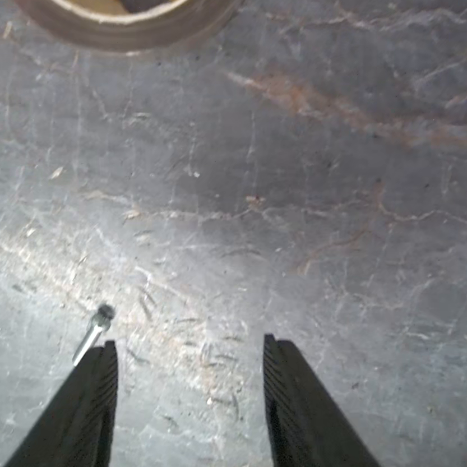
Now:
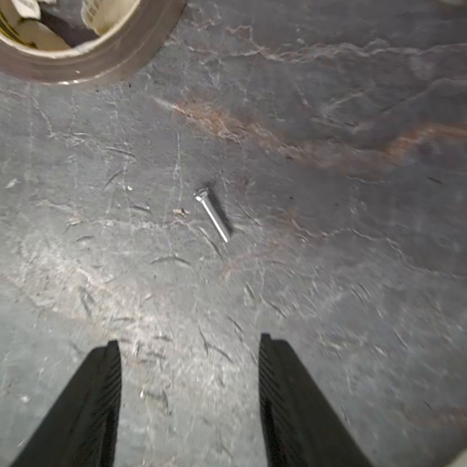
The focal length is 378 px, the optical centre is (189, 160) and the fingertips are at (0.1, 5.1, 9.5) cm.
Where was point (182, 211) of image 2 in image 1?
[256, 198]
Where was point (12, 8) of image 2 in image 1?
out of view
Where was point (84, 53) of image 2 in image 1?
[158, 17]
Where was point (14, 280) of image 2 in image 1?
[61, 282]
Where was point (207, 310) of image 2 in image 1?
[283, 306]
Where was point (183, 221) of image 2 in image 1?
[257, 209]
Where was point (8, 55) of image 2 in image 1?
[64, 19]
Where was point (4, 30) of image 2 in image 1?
out of view
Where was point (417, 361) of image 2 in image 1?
out of view
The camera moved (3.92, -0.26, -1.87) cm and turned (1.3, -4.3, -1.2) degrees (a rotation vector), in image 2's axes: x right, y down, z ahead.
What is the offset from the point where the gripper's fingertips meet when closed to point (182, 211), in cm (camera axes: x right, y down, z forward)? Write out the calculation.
Match in image 1: (256, 198)
Lens distortion: small
Corrected for the turn = (256, 198) rotated by (-1.3, 4.3, 1.2) degrees = (285, 209)
Parallax in x = 285 - 182 = 103 px
Pixels from centre = 285 - 189 = 96 px
Depth = (focal length · move right - pixels from centre · move ahead) / parallax = (378 · 3.92 - 96 · (-1.87)) / 103 = (1481.76 - (-179.52)) / 103 = 1661.28 / 103 = 16.1 cm
Right of the camera ≈ -0.3 cm
Down from the camera ≈ 2.0 cm
Offset = (right, down, depth) - fingertips = (-0.3, 2.0, 16.1) - (0.1, 5.1, 9.5) = (-0.4, -3.1, 6.6) cm
Would the fingertips close on that exact spot? no
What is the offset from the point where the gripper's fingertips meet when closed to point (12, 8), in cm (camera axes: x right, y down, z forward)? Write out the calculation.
Match in image 1: out of view, so can't triangulate
Depth by eye ≈ 15.2 cm
Right of the camera ≈ -7.2 cm
Down from the camera ≈ -5.7 cm
Offset = (right, down, depth) - fingertips = (-7.2, -5.7, 15.2) - (0.1, 5.1, 9.5) = (-7.3, -10.8, 5.7) cm
Would the fingertips close on that exact spot? no
